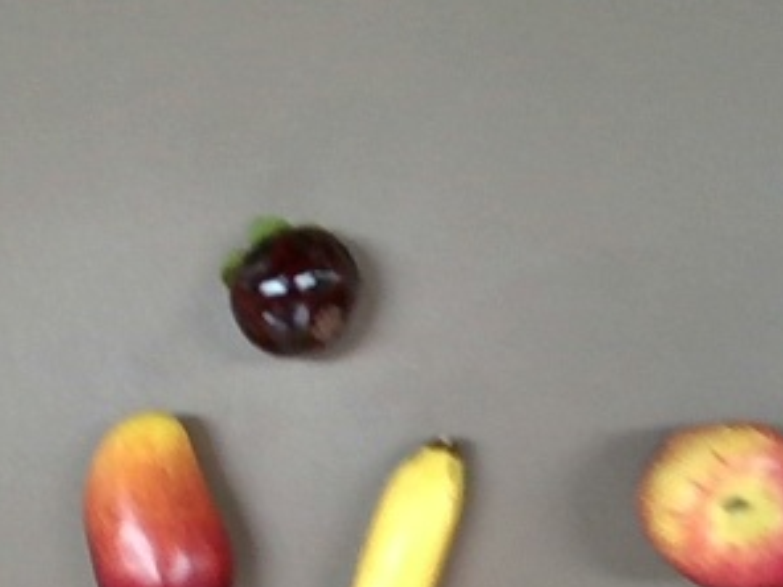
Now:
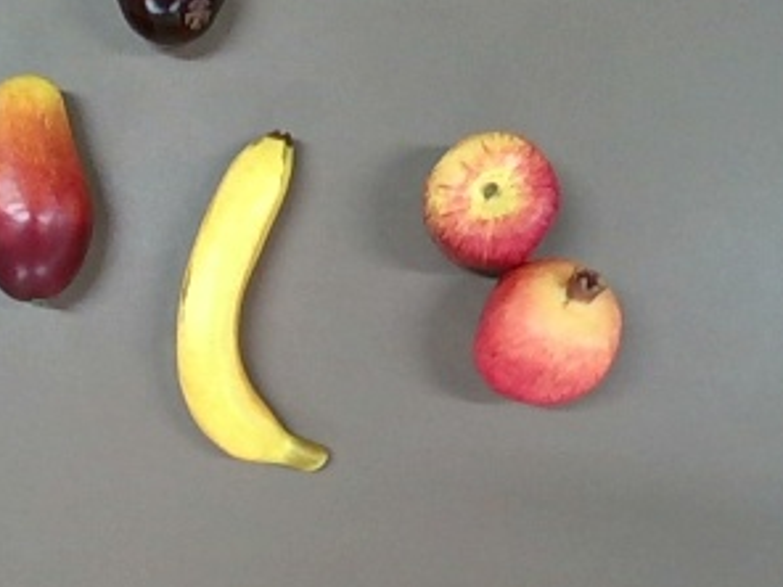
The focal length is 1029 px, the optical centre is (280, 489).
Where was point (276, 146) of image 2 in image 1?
[441, 461]
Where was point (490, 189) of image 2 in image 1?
[736, 504]
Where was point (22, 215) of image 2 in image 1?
[151, 576]
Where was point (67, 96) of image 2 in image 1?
[192, 424]
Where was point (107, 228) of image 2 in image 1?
[252, 562]
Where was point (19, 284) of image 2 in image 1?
out of view
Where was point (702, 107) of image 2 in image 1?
out of view
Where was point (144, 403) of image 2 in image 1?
out of view
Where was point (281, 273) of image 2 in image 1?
out of view
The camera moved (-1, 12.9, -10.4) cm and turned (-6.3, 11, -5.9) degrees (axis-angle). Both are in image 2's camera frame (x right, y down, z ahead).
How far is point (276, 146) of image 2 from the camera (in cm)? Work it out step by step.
Same point in image 1: (441, 461)
Lens distortion: small
Without the rotation = (441, 461) rotated by (6.3, -11, 5.9) degrees = (251, 354)
Disparity in y = 354 - 146 = 208 px
Pixels from centre = 354 - 489 = -135 px
Depth = (focal length * move down - pixels from centre * move ahead) / disparity = (1029 * 12.9 - (-135) * (-10.4)) / 208 = (13274.1 - 1404) / 208 = 11870.1 / 208 = 57.1 cm
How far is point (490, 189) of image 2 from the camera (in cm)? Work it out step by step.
Same point in image 1: (736, 504)
Lens distortion: small
Without the rotation = (736, 504) rotated by (6.3, -11, 5.9) degrees = (519, 427)
Disparity in y = 427 - 189 = 238 px
Pixels from centre = 427 - 489 = -62 px
Depth = (focal length * move down - pixels from centre * move ahead) / disparity = (1029 * 12.9 - (-62) * (-10.4)) / 238 = (13274.1 - 644.8) / 238 = 12629.3 / 238 = 53.1 cm
